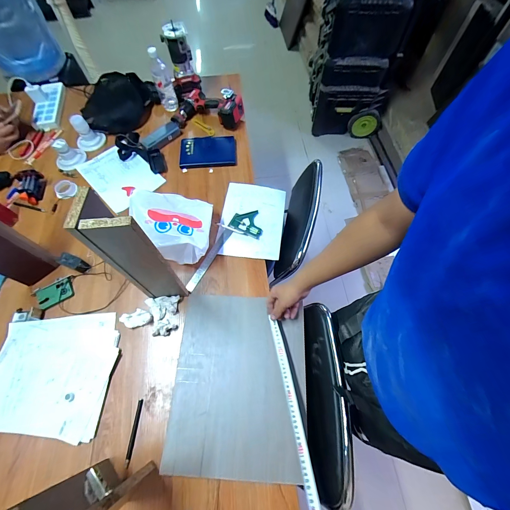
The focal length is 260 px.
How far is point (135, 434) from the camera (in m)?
0.61
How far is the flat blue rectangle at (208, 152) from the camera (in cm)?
99.7
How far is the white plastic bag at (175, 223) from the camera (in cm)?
78.2
